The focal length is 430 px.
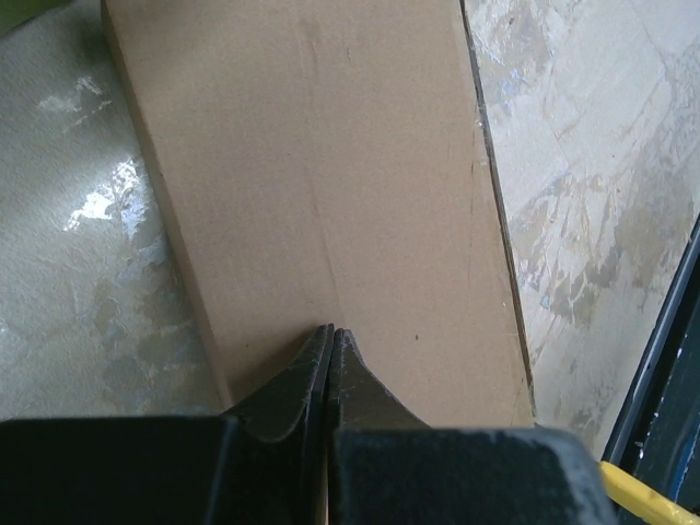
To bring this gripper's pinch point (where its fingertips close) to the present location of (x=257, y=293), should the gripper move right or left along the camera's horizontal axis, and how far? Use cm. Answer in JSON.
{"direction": "left", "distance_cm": 2.4}

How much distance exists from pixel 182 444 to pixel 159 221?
13.4 cm

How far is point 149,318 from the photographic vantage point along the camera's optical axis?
0.490ft

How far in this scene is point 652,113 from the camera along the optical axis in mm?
315

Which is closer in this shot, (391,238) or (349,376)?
(349,376)

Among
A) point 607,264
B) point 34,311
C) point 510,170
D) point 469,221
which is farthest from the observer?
point 607,264

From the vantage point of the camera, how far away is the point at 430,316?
6.77 inches

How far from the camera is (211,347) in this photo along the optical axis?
14.0 cm

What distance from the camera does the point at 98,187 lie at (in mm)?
140

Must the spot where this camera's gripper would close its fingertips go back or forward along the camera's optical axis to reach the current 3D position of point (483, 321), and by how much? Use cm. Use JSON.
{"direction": "forward", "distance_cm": 4.0}

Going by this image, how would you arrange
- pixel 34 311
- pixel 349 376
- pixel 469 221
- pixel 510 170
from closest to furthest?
1. pixel 349 376
2. pixel 34 311
3. pixel 469 221
4. pixel 510 170

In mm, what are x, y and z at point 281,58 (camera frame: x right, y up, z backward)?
(-24, 67, -137)

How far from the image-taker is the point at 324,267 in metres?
0.148

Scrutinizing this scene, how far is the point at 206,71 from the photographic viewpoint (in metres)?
0.126

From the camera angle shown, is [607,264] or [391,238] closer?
[391,238]

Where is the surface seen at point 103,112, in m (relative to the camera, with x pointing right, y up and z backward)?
(-0.084, 0.051, -0.140)

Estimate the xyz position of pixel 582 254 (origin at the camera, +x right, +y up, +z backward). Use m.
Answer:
(0.147, 0.008, -0.277)

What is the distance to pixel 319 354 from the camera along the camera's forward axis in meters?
0.114

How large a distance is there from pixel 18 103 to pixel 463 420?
0.198 meters

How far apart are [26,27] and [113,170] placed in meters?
0.047

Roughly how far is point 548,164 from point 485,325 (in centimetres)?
12.5

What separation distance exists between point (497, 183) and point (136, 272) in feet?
0.597

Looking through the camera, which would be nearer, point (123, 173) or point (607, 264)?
point (123, 173)

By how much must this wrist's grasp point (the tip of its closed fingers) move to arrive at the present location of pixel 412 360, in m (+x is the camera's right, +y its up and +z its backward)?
(0.030, -0.013, -0.021)

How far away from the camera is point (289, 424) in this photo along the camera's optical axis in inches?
2.75

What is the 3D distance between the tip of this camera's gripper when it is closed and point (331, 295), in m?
0.014

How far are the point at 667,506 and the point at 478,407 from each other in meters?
0.091
